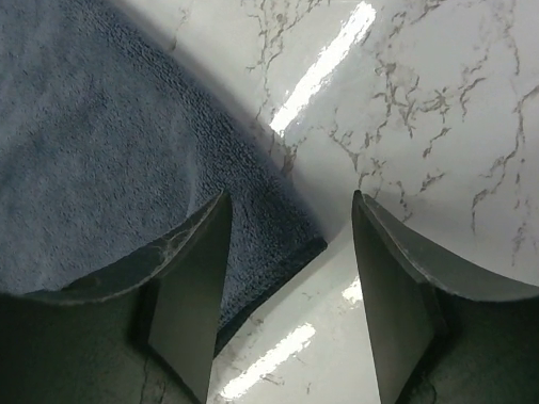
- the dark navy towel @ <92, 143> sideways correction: left: 10.3 cm
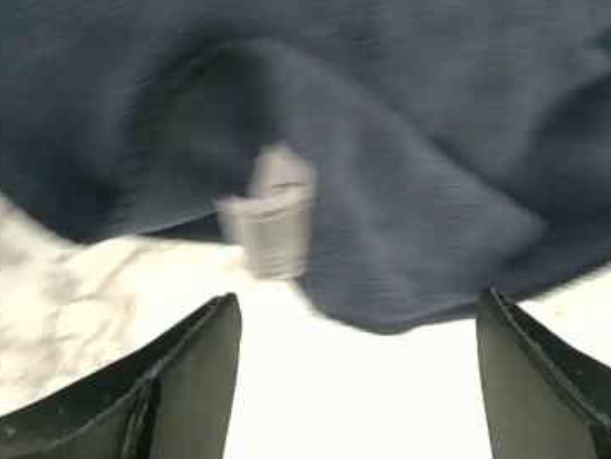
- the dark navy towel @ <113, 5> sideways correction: left: 5.6 cm
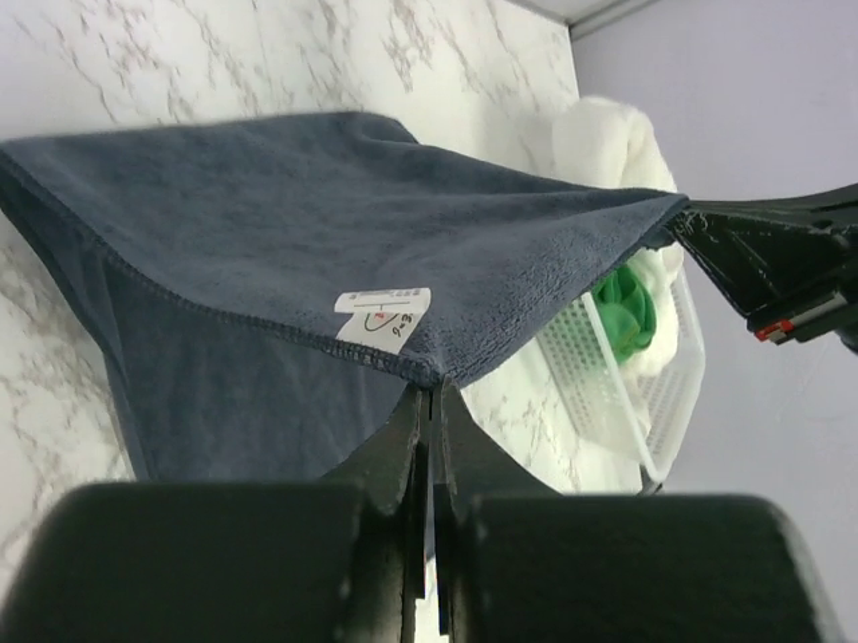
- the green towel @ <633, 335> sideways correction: right: 20.7 cm
